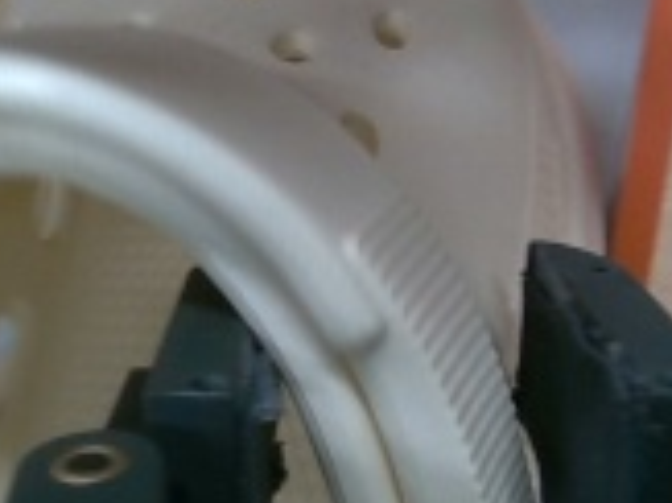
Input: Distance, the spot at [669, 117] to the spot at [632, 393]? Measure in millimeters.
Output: about 89 millimeters
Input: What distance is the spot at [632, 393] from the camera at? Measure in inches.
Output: about 2.8 inches
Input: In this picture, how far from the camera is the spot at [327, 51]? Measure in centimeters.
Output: about 14.4 centimeters
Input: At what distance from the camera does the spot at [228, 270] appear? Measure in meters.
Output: about 0.079 meters
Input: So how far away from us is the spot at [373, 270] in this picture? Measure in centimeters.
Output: about 7.5 centimeters
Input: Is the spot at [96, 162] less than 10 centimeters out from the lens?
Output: yes
